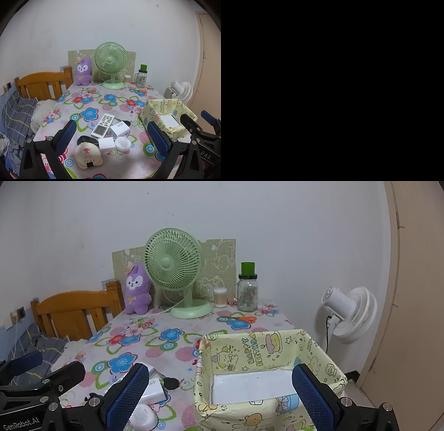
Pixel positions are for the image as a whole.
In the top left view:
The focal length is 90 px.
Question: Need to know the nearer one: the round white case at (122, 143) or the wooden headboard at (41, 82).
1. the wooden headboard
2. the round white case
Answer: 2

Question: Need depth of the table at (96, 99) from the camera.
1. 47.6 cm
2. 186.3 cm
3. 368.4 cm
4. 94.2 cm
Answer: 1

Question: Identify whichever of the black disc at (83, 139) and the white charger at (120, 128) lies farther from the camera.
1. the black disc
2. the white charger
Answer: 2

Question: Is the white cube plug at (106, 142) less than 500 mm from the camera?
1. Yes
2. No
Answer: 1

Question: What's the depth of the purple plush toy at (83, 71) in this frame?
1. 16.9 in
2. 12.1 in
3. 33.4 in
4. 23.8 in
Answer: 4

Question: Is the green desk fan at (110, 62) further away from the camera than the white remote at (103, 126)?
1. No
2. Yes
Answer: 2

